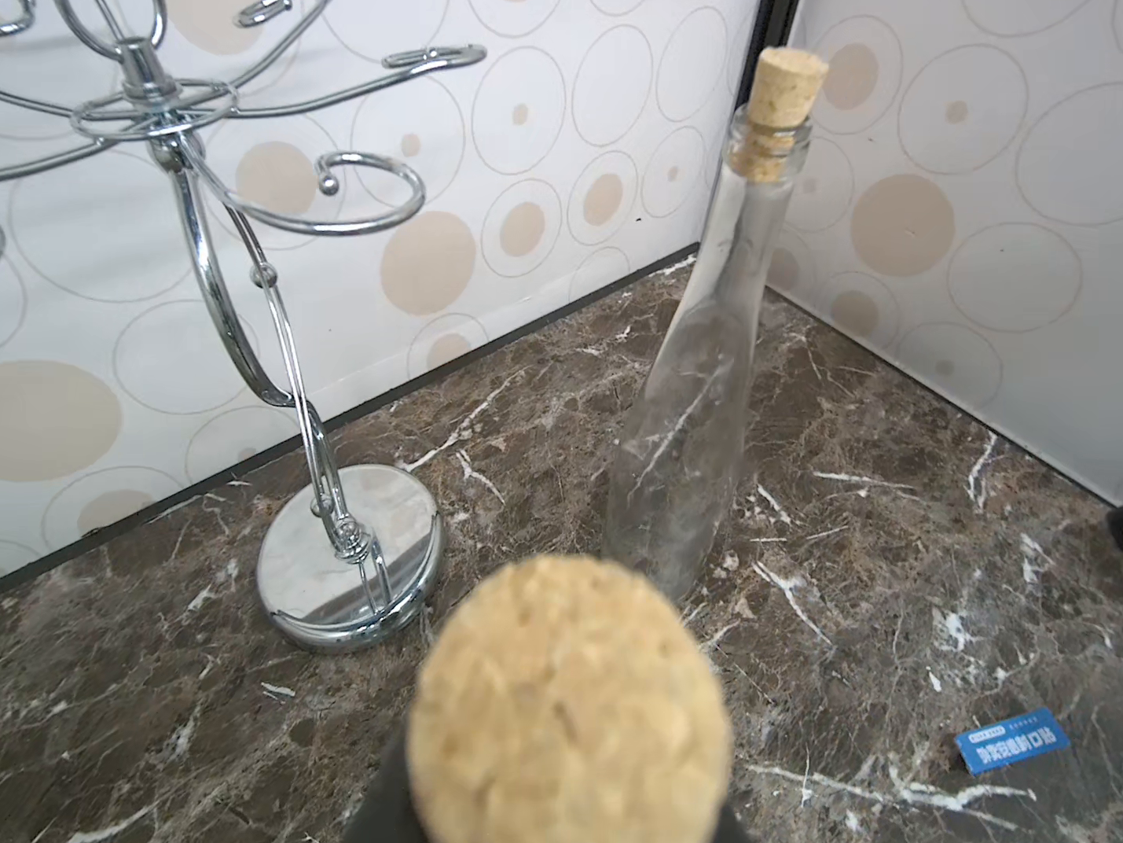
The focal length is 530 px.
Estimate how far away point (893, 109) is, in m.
0.536
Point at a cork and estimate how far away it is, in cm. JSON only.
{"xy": [789, 69], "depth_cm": 16.8}
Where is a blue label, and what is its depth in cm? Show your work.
Pixel: (1029, 734)
Edges: (963, 757), (1059, 726)
Apparent size = sqrt((1059 - 963)^2 + (757 - 726)^2) = 101 px
Actual size: about 6.8 cm
Distance from the camera = focal length * actual size / apparent size = 530 * 6.8 / 101 = 35.7 cm
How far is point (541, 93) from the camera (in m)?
0.492
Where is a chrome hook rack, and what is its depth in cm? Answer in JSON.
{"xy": [343, 574], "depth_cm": 39.5}
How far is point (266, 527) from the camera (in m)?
0.446
